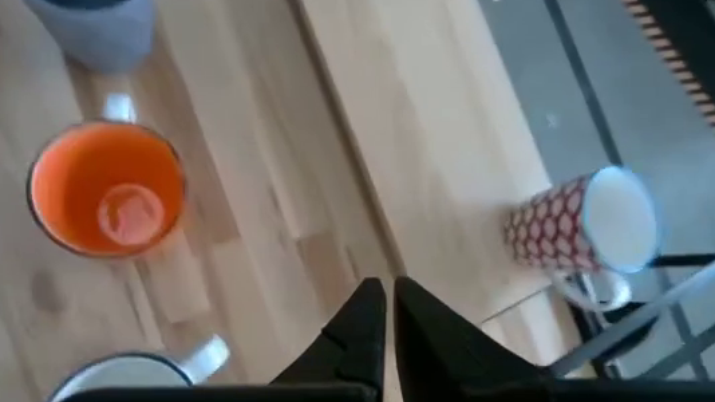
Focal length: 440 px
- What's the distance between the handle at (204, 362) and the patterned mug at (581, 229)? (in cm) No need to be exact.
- 28 cm
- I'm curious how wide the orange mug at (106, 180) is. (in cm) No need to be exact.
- 9 cm
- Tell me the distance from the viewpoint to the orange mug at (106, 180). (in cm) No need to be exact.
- 31 cm
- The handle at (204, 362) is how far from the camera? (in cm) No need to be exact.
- 27 cm
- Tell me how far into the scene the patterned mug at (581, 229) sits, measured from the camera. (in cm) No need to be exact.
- 33 cm
